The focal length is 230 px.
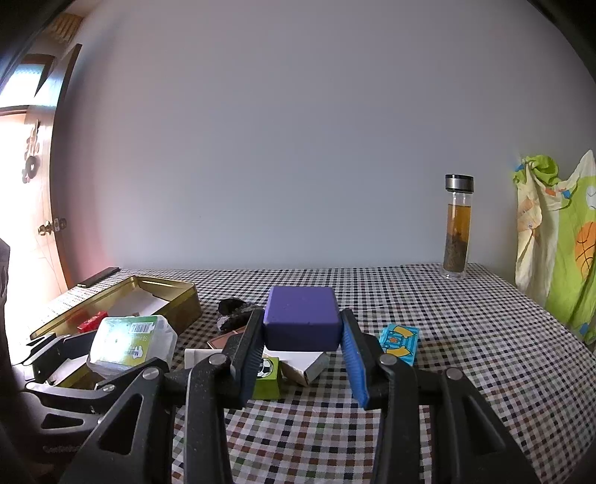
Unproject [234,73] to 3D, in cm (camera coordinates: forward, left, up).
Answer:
(40.5, 16.2, 44.1)

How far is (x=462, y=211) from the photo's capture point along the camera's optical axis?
360 mm

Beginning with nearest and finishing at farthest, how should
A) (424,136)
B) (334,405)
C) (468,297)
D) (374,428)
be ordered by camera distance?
1. (374,428)
2. (334,405)
3. (468,297)
4. (424,136)

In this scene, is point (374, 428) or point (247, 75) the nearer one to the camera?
point (374, 428)

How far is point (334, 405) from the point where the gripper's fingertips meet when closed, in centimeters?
11.0

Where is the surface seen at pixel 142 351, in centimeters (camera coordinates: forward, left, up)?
(11.2, 10.2, -6.2)

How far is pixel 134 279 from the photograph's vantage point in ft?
1.22

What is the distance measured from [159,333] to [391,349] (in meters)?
0.20

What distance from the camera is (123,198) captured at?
54.2 cm

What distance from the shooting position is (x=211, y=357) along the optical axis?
7.2 centimetres

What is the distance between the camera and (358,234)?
1.600 ft

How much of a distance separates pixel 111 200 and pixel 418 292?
0.90m

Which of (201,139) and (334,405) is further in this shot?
(201,139)

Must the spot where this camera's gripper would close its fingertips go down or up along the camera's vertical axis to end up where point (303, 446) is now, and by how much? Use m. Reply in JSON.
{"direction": "down", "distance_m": 0.111}

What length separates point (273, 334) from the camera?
106 millimetres

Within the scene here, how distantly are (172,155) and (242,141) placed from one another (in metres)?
0.20

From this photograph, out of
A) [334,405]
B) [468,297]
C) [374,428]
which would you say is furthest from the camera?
[468,297]

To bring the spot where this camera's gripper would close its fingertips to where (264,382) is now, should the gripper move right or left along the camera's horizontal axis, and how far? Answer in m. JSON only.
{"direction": "left", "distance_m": 0.032}

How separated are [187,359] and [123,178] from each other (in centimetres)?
64.5

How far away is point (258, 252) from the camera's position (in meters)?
0.53

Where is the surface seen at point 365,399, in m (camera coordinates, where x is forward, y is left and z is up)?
(0.061, -0.021, -0.046)

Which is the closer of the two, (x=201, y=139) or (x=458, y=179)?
(x=458, y=179)

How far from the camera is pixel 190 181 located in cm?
50.2

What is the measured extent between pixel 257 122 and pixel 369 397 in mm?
525

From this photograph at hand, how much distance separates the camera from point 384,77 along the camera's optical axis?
14.67 inches

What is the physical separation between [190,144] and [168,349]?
0.52 metres

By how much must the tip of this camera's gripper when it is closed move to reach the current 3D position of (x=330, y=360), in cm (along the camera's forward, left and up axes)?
(10.3, -3.2, -7.9)
